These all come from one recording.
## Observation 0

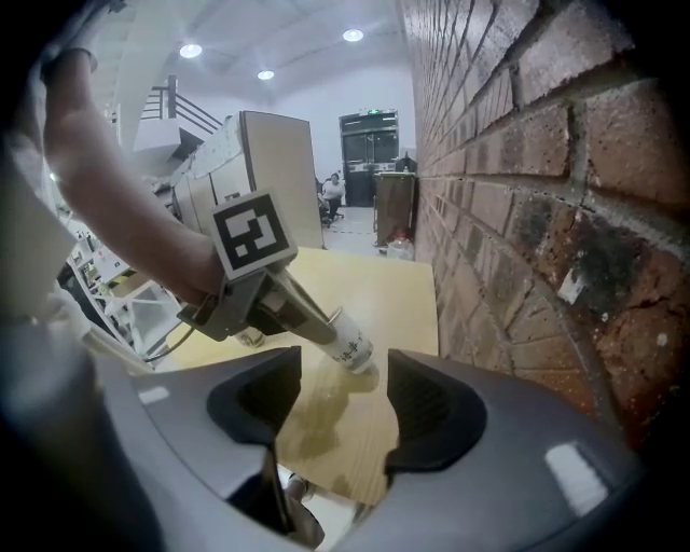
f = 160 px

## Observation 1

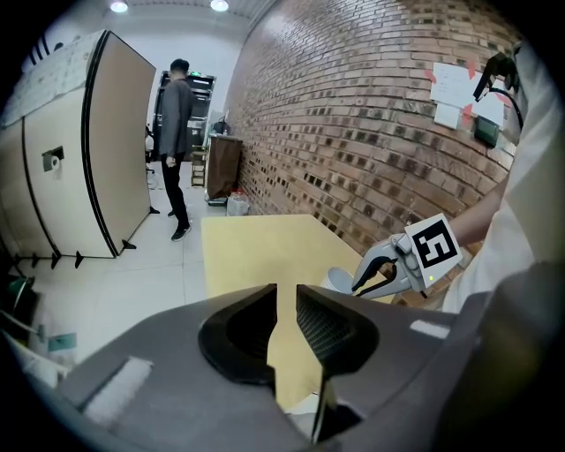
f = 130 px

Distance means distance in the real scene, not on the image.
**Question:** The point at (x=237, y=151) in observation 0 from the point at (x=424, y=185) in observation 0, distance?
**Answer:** approx. 1730 mm

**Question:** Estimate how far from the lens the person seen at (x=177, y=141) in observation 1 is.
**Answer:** approx. 845 mm

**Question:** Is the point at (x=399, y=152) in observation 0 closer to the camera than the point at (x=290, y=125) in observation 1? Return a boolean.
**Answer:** false

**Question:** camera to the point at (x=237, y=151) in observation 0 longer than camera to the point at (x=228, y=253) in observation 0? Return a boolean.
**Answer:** true

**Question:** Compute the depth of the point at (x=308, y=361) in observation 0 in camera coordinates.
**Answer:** approx. 268 mm

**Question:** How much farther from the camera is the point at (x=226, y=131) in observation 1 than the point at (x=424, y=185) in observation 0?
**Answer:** 1105 mm

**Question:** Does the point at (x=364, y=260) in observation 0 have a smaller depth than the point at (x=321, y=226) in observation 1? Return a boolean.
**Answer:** true

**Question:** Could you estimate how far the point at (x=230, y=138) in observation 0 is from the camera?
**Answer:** approx. 1168 mm

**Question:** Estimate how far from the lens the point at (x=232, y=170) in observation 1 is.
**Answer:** approx. 1751 mm

